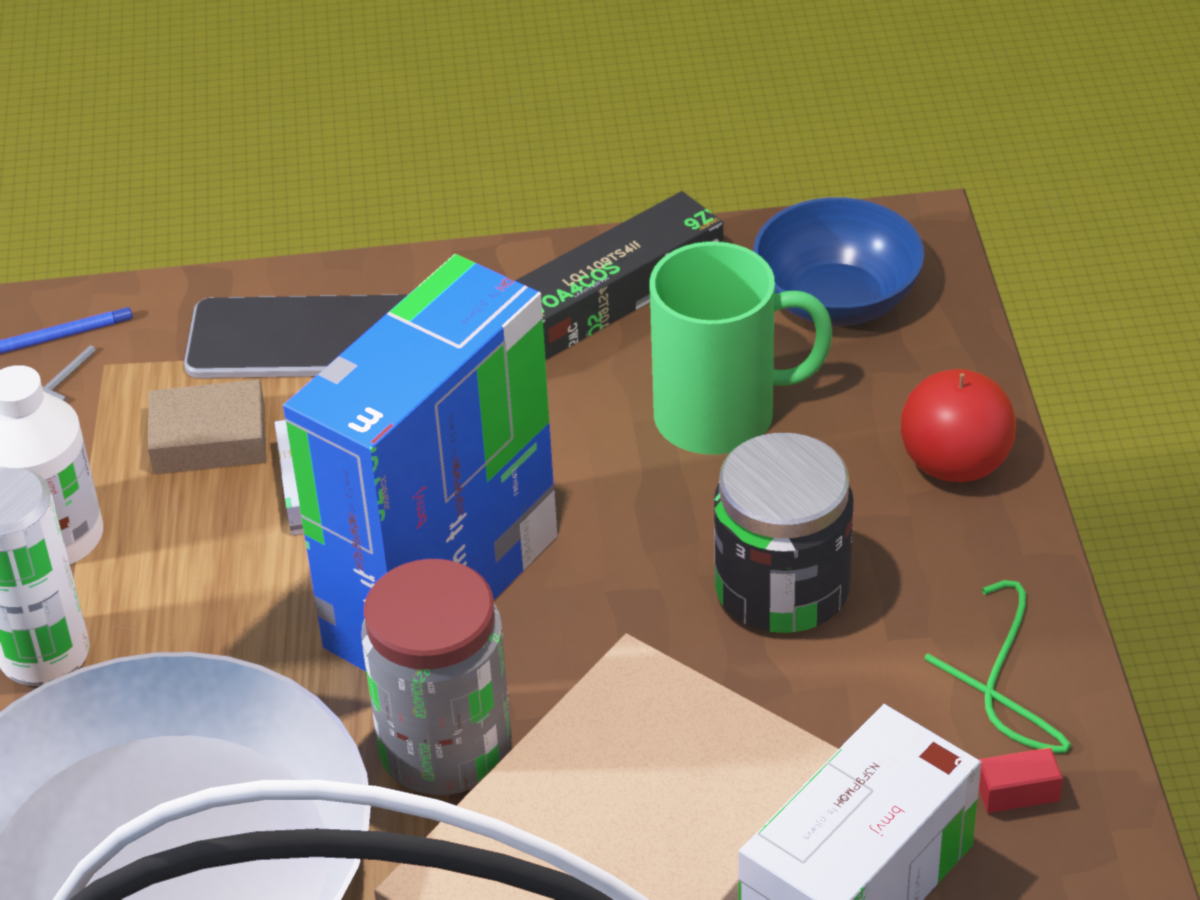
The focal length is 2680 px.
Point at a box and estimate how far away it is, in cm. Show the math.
Pixel: (206, 426)
Edges: (148, 432), (264, 420)
Span in the image = sqrt((264 - 148)^2 + (432 - 420)^2) = 117 px
Real span ≈ 7.3 cm
Depth = focal length * real span / span in the image = 2680 * 7.3 / 117 = 167.2 cm
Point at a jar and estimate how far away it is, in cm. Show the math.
Pixel: (783, 532)
Edges: (784, 433), (784, 632)
Span in the image = 632 - 433 = 199 px
Real span ≈ 11.6 cm
Depth = focal length * real span / span in the image = 2680 * 11.6 / 199 = 156.2 cm
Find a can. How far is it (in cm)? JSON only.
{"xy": [36, 585], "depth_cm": 149.4}
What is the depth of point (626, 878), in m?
1.410
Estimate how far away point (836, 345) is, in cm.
173.8
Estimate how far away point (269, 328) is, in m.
1.756
